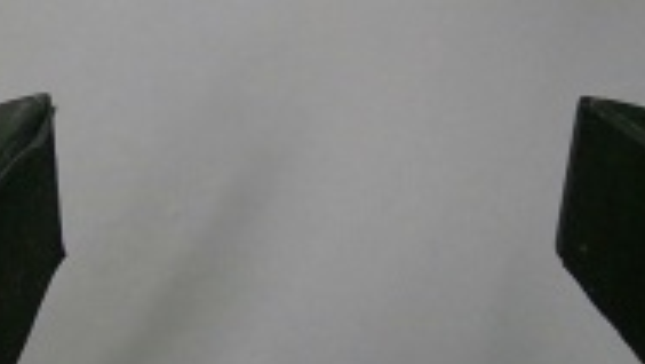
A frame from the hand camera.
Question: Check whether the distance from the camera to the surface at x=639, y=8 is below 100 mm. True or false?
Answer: False.

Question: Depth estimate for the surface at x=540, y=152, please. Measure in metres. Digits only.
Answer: 0.202

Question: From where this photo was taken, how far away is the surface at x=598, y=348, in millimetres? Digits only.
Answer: 188

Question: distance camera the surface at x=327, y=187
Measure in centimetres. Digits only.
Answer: 18.5

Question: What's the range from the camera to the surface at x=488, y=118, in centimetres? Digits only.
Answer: 20.2

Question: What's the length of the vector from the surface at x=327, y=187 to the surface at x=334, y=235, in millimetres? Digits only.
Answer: 12

